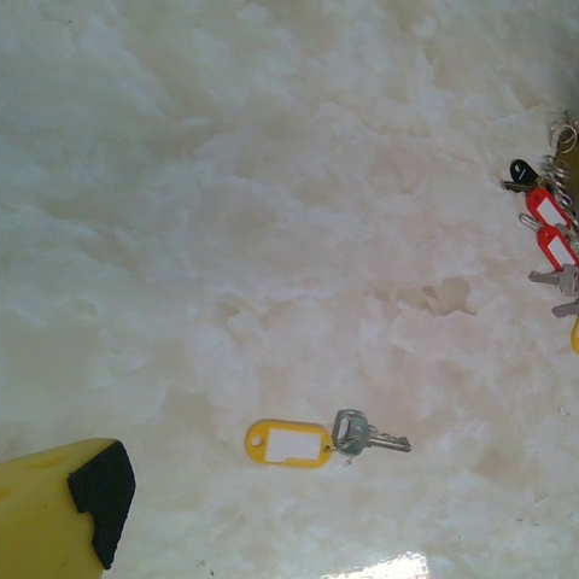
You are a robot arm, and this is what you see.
1. Check whether the end effector's approach axis comes within 5 centimeters of the yellow tag at (302,445). True or false?
false
2. Along the gripper's pointing direction, would the yellow tag at (302,445) lie beyond a 8 centimeters advance? True or false?
true
3. What is the depth value of the red tag at (543,205) in cm?
37.5
4. Is the red tag at (543,205) right of the gripper or left of it?
right
